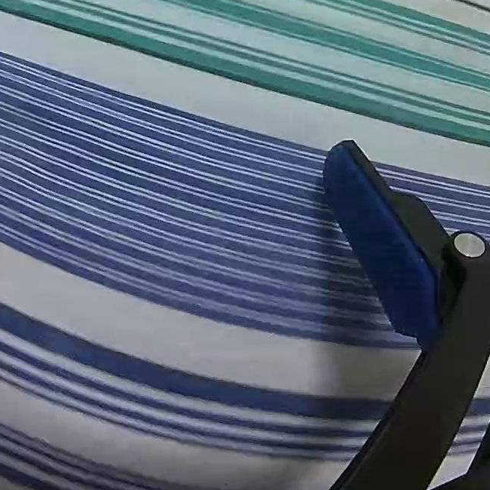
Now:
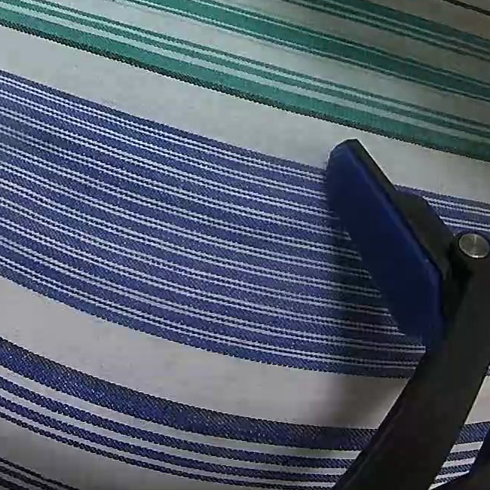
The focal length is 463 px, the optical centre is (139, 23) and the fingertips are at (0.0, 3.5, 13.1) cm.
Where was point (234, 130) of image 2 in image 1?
[219, 107]
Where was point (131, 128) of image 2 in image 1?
[120, 104]
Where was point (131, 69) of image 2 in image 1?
[121, 51]
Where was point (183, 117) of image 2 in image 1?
[169, 94]
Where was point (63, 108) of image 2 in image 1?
[57, 86]
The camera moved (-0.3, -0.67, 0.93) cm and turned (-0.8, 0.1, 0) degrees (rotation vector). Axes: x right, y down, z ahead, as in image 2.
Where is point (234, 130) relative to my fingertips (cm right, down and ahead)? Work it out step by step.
In image 1: (219, 107)
Lens distortion: small
With the camera's turn undone = (219, 107) rotated by (0.8, -0.1, 0) degrees = (218, 100)
Shift in y = 100 - 130 = -30 px
Pixels from centre = 100 - 23 = 77 px
Depth = (focal length * move down - pixels from centre * move ahead) / shift = (463 * (-0.67) - 77 * 0.93) / (-30) = (-310.21 - 71.61) / (-30) = -381.82 / (-30) = 12.7 cm
Right of the camera = (x - centre x) * depth / focal length = (234 - 139) * 12.7 / 463 = 2.6 cm
Down from the camera = (y - centre y) * depth / focal length = (130 - 23) * 12.7 / 463 = 2.9 cm
From the fingertips = (right, down, depth) - fingertips = (2.6, 2.9, 12.7) - (0.0, 3.5, 13.1) = (2.6, -0.6, -0.4) cm
Would the fingertips close on that exact spot? maybe
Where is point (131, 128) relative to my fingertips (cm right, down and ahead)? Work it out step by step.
In image 1: (120, 104)
Lens distortion: small
With the camera's turn undone = (120, 104) rotated by (0.8, -0.1, 0) degrees = (119, 97)
Shift in y = 97 - 128 = -31 px
Pixels from centre = 97 - 23 = 74 px
Depth = (focal length * move down - pixels from centre * move ahead) / shift = (463 * (-0.67) - 74 * 0.93) / (-31) = (-310.21 - 68.82) / (-31) = -379.03 / (-31) = 12.2 cm
Right of the camera = (x - centre x) * depth / focal length = (131 - 139) * 12.2 / 463 = -0.2 cm
Down from the camera = (y - centre y) * depth / focal length = (128 - 23) * 12.2 / 463 = 2.8 cm
From the fingertips = (right, down, depth) - fingertips = (-0.2, 2.8, 12.2) - (0.0, 3.5, 13.1) = (-0.2, -0.7, -0.9) cm
Would the fingertips close on that exact spot? yes
